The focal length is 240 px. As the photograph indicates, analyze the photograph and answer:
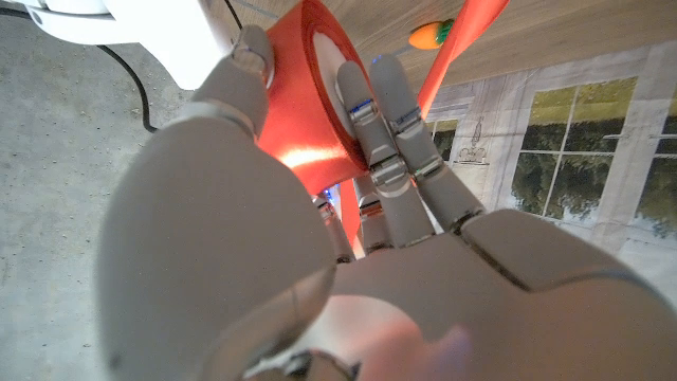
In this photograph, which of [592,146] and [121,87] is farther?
[121,87]

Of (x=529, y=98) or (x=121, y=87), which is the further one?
(x=121, y=87)

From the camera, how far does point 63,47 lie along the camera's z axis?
56.7cm

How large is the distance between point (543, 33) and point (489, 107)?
0.718 ft

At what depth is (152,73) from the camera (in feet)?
2.11

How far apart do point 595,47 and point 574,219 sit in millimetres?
296

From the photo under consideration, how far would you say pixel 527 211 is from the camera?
53.3 centimetres

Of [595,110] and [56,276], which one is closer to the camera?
[595,110]

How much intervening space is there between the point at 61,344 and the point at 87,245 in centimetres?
27.8

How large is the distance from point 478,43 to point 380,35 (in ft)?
0.68

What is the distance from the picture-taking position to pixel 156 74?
25.50 inches

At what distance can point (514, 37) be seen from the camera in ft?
1.49

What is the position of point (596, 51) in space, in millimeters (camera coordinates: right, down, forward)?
(493, -250, 442)

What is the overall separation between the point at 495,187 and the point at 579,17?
0.33 metres

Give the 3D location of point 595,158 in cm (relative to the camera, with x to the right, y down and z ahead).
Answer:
(49.5, -6.7, 44.5)

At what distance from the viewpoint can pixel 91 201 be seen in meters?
0.64

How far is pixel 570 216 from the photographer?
46.7cm

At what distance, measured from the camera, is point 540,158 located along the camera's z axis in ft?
1.71

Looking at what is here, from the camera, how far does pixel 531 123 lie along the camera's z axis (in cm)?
54.4

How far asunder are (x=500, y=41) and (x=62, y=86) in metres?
1.00

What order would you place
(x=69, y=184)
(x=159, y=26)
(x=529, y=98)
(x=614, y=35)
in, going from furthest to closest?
(x=69, y=184) > (x=529, y=98) > (x=614, y=35) > (x=159, y=26)

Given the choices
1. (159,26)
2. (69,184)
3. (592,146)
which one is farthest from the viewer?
(69,184)

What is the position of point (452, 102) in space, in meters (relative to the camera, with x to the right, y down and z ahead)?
(0.373, -0.273, 0.741)
